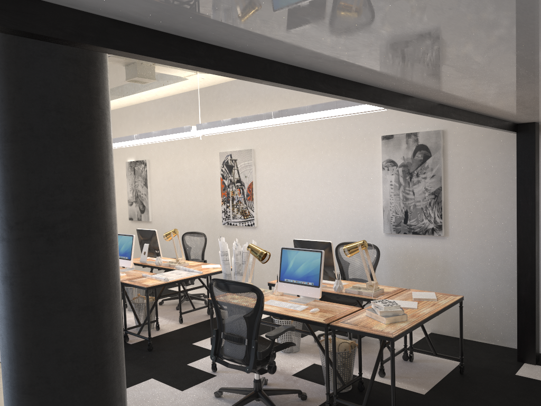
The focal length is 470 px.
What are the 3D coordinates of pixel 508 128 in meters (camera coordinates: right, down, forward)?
(2.11, -0.72, 4.16)

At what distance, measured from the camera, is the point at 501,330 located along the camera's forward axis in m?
4.96

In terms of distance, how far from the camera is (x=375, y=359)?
15.5ft

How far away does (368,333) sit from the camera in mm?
3359

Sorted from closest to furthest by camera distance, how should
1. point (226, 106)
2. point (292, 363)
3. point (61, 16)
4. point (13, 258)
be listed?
point (61, 16), point (13, 258), point (292, 363), point (226, 106)

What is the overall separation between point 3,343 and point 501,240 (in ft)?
15.1

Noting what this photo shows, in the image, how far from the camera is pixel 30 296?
76.0 inches

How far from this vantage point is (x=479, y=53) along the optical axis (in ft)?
5.89

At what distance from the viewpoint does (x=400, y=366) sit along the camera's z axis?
14.8 ft

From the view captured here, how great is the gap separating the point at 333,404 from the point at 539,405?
1.60m

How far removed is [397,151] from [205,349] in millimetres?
3169

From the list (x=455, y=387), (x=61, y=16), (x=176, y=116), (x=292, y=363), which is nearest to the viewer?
(x=61, y=16)

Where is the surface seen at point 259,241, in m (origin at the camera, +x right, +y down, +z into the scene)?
(-0.17, 0.48, 7.19)

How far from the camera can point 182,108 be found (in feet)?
26.9

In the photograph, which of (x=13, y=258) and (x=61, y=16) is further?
(x=13, y=258)

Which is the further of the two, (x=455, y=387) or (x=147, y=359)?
(x=147, y=359)

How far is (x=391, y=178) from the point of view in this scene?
5618 mm

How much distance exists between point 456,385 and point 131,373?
9.90ft

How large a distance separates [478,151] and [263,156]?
310 centimetres

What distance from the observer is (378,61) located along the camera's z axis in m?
1.85

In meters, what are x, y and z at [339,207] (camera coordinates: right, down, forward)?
(0.91, -0.04, 6.19)

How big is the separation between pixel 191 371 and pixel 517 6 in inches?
164

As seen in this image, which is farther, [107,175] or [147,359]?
[147,359]
